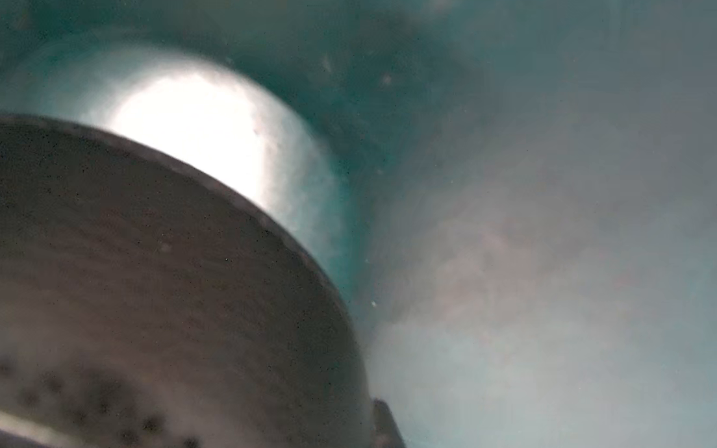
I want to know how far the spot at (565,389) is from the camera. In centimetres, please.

13.3

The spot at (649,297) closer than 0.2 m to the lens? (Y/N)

Y

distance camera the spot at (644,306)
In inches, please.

4.6

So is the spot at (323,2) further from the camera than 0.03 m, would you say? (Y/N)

Y

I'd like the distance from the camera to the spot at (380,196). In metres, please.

0.100

